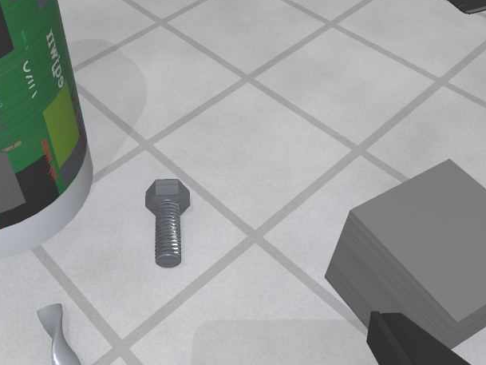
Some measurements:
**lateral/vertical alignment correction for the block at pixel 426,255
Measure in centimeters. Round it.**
Right: 7 cm, up: 1 cm

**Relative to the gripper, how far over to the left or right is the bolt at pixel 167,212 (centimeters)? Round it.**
Right: 1 cm

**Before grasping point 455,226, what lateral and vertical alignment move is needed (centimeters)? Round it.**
Right: 8 cm, up: 1 cm

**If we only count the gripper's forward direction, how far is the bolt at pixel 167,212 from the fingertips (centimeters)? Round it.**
5 cm

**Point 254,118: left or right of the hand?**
Right

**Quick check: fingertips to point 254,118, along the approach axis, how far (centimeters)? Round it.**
10 cm

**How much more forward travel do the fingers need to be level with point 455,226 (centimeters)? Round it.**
2 cm

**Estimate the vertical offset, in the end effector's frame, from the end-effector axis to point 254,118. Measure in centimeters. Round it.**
Up: 2 cm

